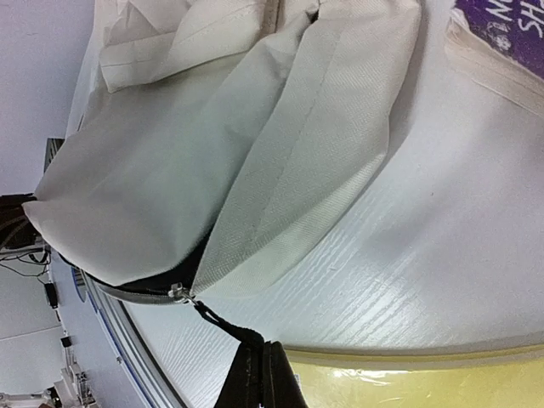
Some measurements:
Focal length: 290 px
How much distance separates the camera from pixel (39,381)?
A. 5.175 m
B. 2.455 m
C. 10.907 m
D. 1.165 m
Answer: D
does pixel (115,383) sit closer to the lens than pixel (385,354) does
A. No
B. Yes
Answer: A
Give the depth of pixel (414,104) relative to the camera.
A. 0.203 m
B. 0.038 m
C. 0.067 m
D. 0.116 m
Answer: D
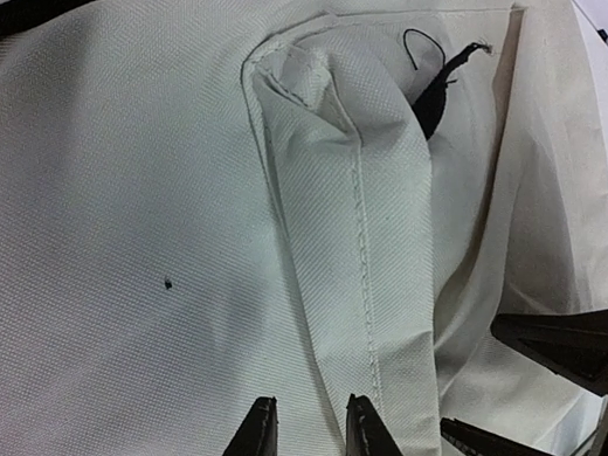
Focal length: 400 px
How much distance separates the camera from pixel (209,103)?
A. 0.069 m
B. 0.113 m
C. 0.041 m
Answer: B
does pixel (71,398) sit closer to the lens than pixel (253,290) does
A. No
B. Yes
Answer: B
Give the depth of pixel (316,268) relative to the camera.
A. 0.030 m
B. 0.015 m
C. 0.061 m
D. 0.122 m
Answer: D
